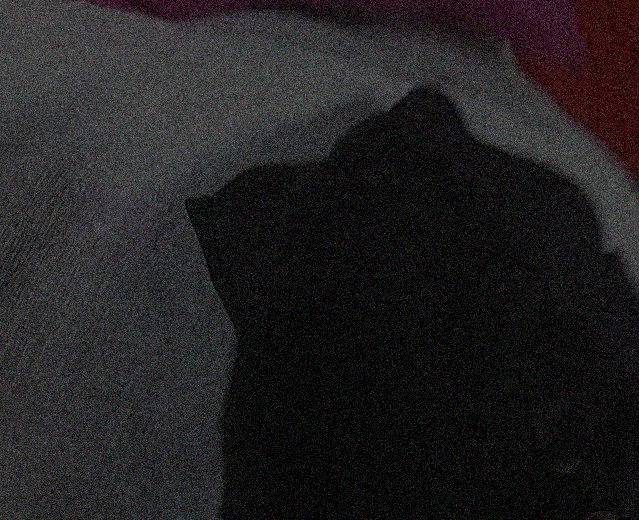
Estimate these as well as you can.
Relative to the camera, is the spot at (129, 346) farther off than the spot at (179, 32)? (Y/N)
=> N
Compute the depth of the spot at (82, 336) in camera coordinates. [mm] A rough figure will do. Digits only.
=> 136
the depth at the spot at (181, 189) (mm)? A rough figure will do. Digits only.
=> 183
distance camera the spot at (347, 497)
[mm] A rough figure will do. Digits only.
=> 73
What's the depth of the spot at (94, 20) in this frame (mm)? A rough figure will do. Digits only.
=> 202
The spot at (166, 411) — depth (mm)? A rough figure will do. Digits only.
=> 139
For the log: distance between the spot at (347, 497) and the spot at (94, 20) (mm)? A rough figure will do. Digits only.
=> 246
